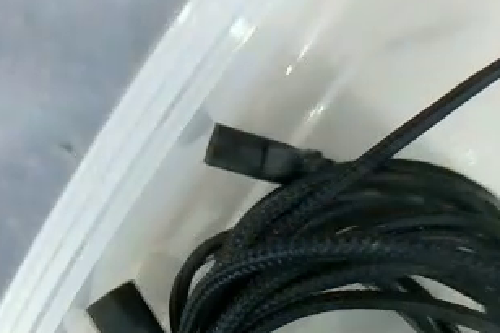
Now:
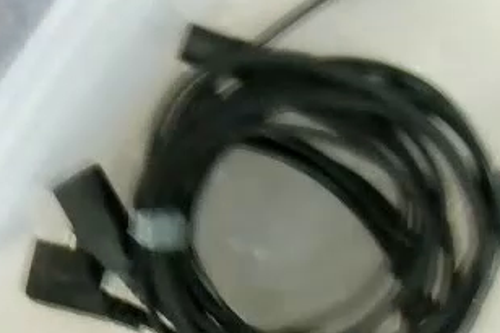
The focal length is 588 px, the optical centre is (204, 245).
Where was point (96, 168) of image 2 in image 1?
[131, 284]
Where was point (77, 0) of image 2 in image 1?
[98, 178]
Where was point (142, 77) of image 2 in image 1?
[171, 186]
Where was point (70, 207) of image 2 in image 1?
[105, 326]
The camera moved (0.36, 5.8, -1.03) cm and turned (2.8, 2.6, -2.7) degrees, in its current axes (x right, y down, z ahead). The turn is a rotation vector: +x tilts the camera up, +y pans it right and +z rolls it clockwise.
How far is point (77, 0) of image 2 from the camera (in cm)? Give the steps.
Same point in image 1: (98, 178)
Lens distortion: too large to triangulate
Depth ≈ 15.4 cm
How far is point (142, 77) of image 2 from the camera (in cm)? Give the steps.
Same point in image 1: (171, 186)
Lens distortion: too large to triangulate
Depth ≈ 24.0 cm
